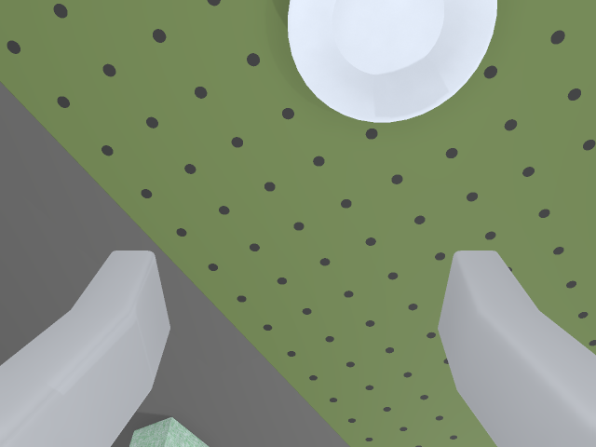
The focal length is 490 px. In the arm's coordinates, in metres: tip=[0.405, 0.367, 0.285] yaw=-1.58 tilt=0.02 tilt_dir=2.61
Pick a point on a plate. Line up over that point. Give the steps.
Plate: at (388, 52)
Spot straight below the gripper: (308, 3)
Gap right in the image ≈ 0.061 m
Gap up in the image ≈ -0.037 m
Image right, in the arm's axes = (cos(yaw), sin(yaw)) = (cos(-1.58), sin(-1.58)) = (-0.009, -1.000)
Image up, in the arm's axes = (-sin(yaw), cos(yaw)) = (1.000, -0.009)
Move = gap right * image right + gap up * image up = 0.061 * (-0.009, -1.000) + (-0.037) * (1.000, -0.009) = (-0.038, -0.061) m
New position = tip + move = (0.405, 0.367) + (-0.038, -0.061) = (0.367, 0.306) m
Length of the move = sqrt((-0.038)^2 + (-0.061)^2) = 0.072 m
Lined up before moving (within 0.02 m)? 0.072 >= 0.02, so no
